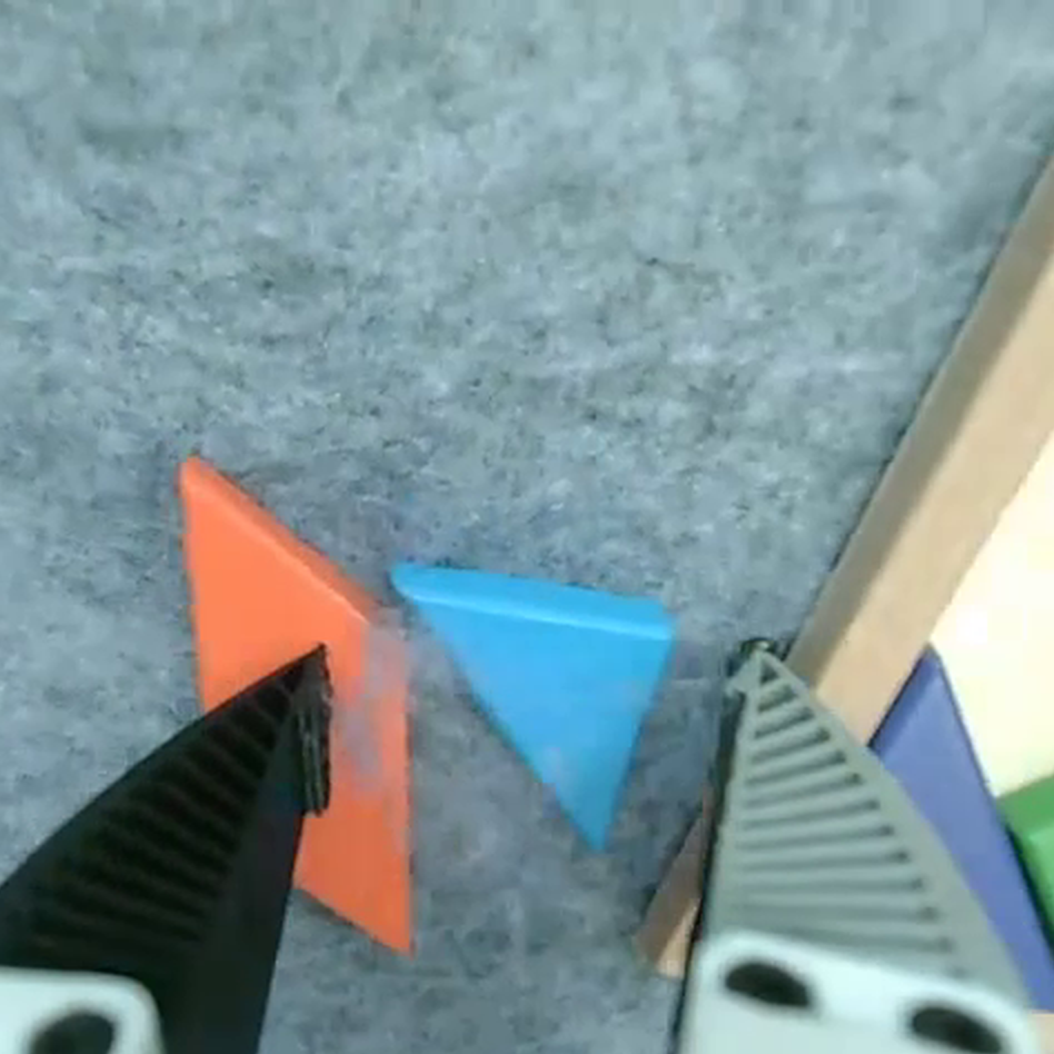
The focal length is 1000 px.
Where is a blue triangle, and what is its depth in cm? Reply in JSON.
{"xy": [554, 670], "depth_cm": 12.1}
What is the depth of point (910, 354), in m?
0.113
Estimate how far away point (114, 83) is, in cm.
10.3
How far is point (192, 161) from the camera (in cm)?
10.6
